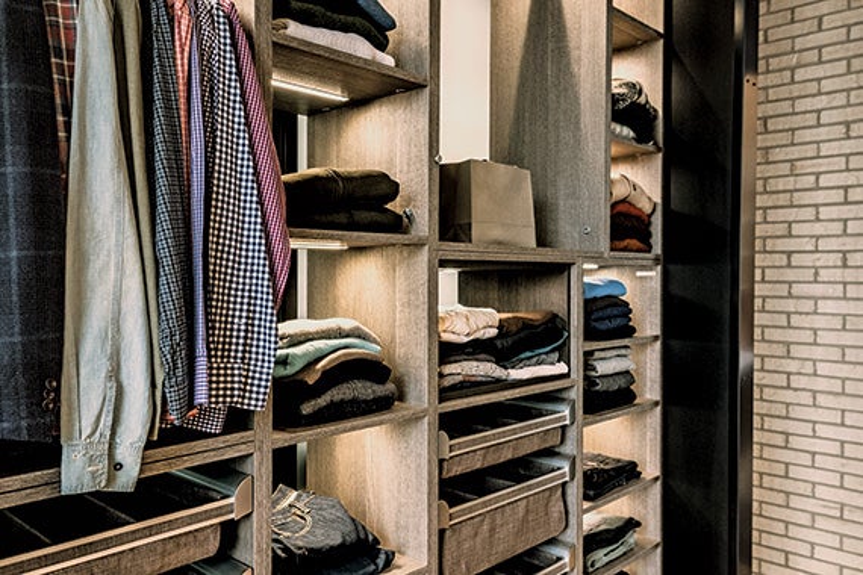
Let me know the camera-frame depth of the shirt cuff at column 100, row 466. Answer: Its depth is about 1.64m.
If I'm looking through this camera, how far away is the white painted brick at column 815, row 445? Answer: Roughly 3.57m from the viewpoint.
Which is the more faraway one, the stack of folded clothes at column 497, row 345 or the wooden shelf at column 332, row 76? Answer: Looks like the stack of folded clothes.
